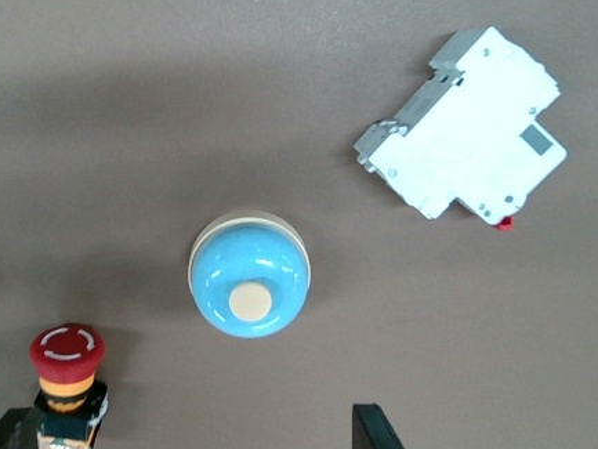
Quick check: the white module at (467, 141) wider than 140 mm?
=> no
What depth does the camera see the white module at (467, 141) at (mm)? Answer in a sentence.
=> In camera coordinates, the white module at (467, 141) has a depth of 231 mm.
